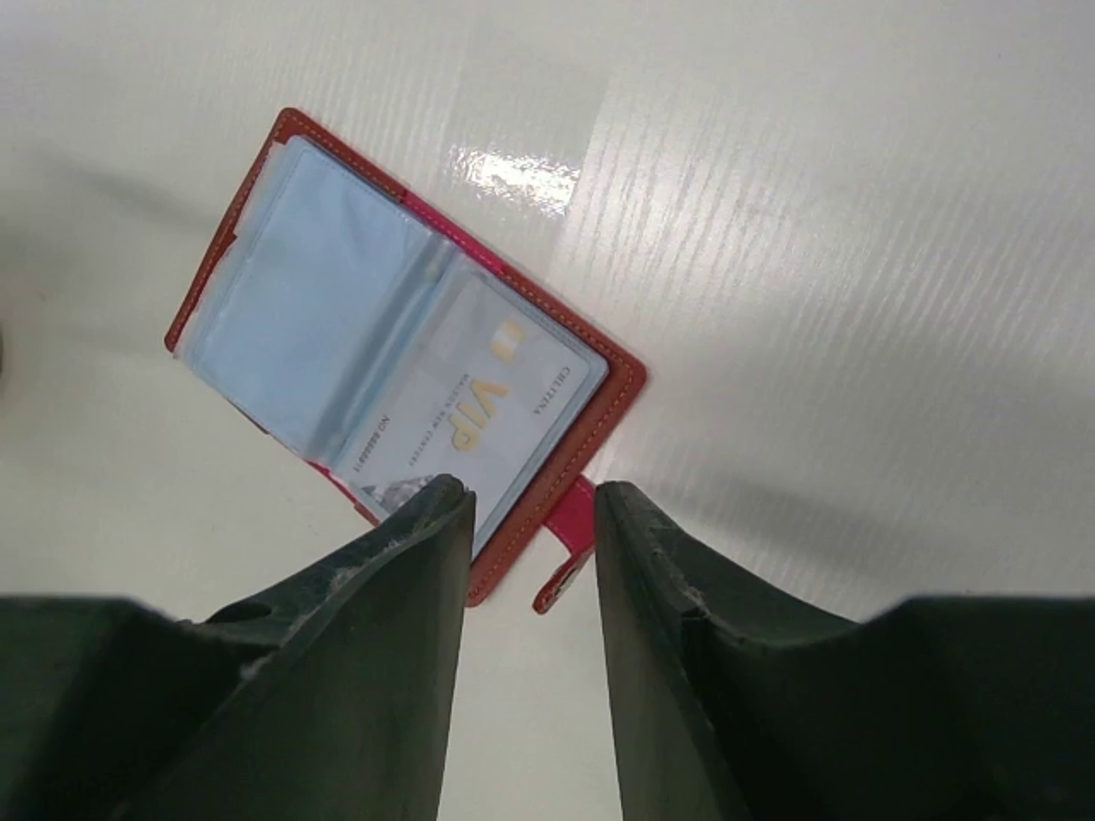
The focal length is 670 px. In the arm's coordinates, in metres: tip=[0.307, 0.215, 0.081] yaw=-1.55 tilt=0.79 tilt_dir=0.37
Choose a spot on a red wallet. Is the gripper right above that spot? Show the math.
Red wallet: at (553, 488)
Going straight down, the gripper lands at: (608, 440)
Gap right in the picture ≈ -0.017 m
Gap up in the picture ≈ -0.017 m
Picture right, in the arm's axes = (cos(yaw), sin(yaw)) = (cos(-1.55), sin(-1.55)) = (0.021, -1.000)
Picture up, in the arm's axes = (-sin(yaw), cos(yaw)) = (1.000, 0.021)
Move = gap right × picture right + gap up × picture up = -0.017 × (0.021, -1.000) + (-0.017) × (1.000, 0.021) = (-0.017, 0.017) m
Target = tip + move = (0.307, 0.215) + (-0.017, 0.017) = (0.290, 0.232) m
Distance to move = √((-0.017)² + 0.017²) = 0.024 m
Lined up (within 0.02 m)? 0.024 ≥ 0.02, so no
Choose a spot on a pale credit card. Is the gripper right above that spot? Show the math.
Pale credit card: at (491, 383)
Going straight down, the gripper lands at: (608, 440)
Gap right in the picture ≈ -0.037 m
Gap up in the picture ≈ 0.017 m
Picture right, in the arm's axes = (cos(yaw), sin(yaw)) = (cos(-1.55), sin(-1.55)) = (0.021, -1.000)
Picture up, in the arm's axes = (-sin(yaw), cos(yaw)) = (1.000, 0.021)
Move = gap right × picture right + gap up × picture up = -0.037 × (0.021, -1.000) + 0.017 × (1.000, 0.021) = (0.016, 0.037) m
Target = tip + move = (0.307, 0.215) + (0.016, 0.037) = (0.323, 0.252) m
Distance to move = √(0.016² + 0.037²) = 0.040 m
Lined up (within 0.02 m)? 0.040 ≥ 0.02, so no
